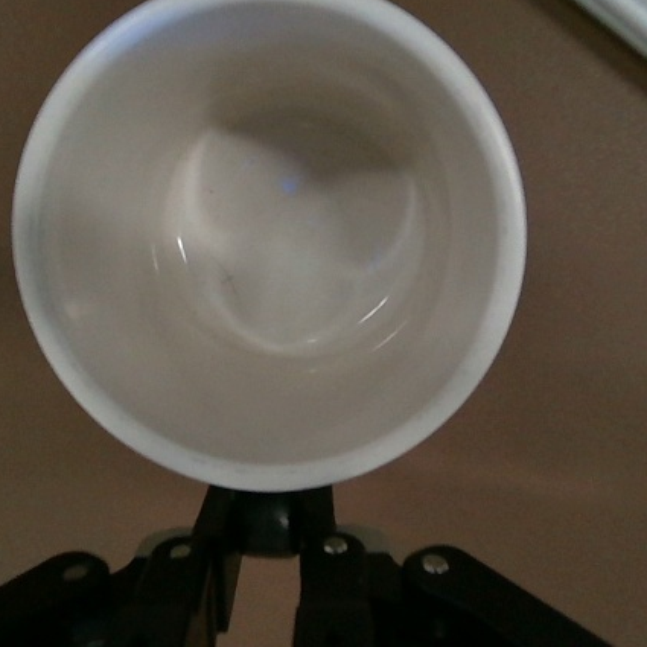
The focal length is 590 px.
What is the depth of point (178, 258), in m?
0.170
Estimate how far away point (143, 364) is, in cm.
13.2
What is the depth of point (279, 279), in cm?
17.8
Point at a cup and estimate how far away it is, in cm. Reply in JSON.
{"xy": [268, 201], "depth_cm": 17.6}
